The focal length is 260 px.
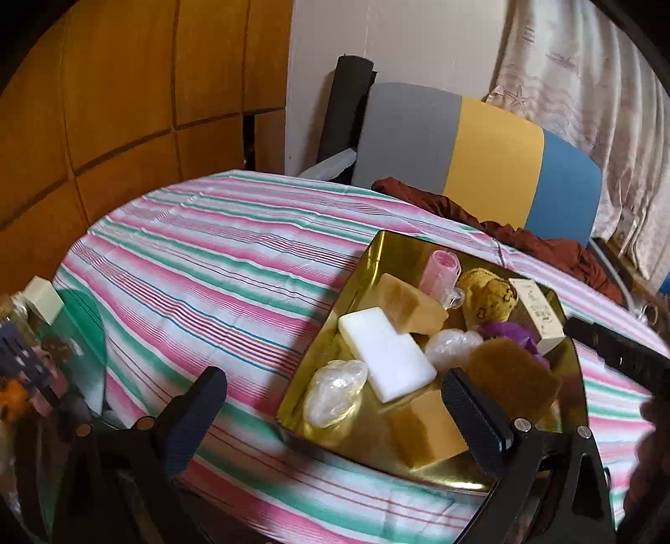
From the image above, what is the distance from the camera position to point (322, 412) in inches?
6.35

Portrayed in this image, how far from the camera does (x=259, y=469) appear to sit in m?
0.155

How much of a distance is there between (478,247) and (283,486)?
46.4cm

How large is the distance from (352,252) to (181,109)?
0.782m

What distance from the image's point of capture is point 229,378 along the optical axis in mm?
213

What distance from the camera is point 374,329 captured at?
0.239 meters

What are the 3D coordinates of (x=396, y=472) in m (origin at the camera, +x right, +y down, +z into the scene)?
(0.049, 0.139, 0.158)

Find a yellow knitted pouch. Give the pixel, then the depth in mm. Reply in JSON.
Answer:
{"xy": [487, 298], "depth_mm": 234}

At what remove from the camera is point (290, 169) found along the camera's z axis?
139.2 cm

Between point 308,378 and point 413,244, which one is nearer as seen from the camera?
point 308,378

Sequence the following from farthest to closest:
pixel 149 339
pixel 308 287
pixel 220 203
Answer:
pixel 220 203, pixel 308 287, pixel 149 339

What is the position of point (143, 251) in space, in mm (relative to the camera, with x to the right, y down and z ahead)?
(-325, -70, 351)

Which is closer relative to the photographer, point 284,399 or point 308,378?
point 284,399

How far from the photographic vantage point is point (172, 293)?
11.36 inches

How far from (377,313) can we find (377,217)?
0.261 m

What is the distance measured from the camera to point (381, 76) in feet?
2.860

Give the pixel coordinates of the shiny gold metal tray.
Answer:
[378, 254]

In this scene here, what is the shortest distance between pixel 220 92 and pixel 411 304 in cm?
102.0

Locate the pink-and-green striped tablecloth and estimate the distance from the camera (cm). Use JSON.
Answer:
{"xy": [202, 268], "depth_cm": 33.0}

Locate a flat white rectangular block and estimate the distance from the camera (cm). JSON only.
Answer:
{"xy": [385, 350], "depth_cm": 22.1}

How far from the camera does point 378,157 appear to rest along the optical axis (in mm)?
923

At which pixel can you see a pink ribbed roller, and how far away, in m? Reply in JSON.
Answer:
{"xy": [441, 270], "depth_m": 0.258}
